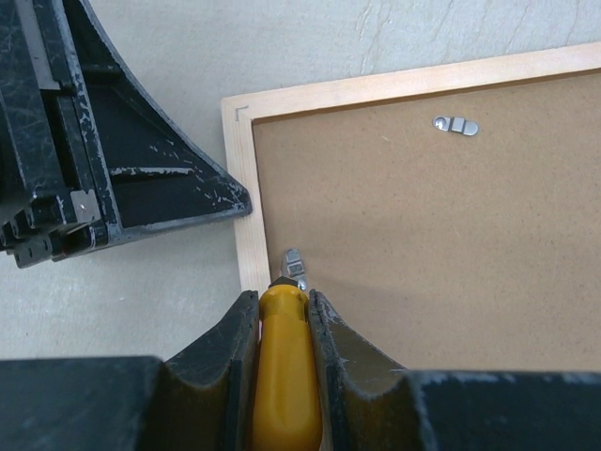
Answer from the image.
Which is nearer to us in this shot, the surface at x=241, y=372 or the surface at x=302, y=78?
the surface at x=241, y=372
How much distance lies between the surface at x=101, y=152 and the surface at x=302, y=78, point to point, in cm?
About 13.9 cm.
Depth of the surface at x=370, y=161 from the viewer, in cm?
It's 21.6 cm away.
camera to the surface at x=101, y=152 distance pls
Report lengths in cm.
The camera is 12.9 cm from the surface at x=101, y=152.
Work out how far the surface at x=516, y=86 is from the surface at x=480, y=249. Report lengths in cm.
They're about 9.0 cm apart.
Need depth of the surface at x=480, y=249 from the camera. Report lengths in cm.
Its depth is about 20.8 cm.
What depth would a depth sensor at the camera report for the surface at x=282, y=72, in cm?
That's 23.6 cm.
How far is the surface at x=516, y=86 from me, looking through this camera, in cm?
It's roughly 22.0 cm from the lens.
